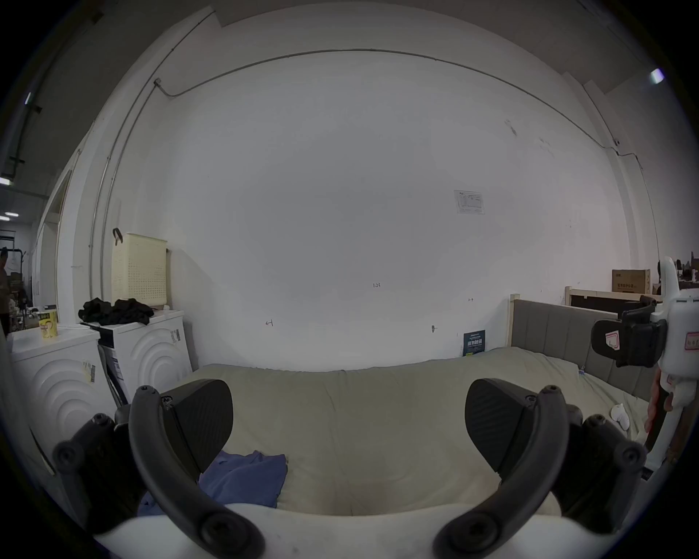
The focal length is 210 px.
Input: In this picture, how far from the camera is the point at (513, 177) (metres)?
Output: Approximately 1.154 m
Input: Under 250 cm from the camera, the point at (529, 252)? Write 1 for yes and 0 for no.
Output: 1
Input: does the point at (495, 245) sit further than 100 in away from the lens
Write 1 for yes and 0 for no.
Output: 0
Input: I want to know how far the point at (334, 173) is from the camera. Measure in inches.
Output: Approximately 45.1 in
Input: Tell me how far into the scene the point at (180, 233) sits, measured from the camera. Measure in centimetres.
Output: Approximately 114.9 cm
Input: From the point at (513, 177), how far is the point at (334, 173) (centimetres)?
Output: Approximately 138.1 cm
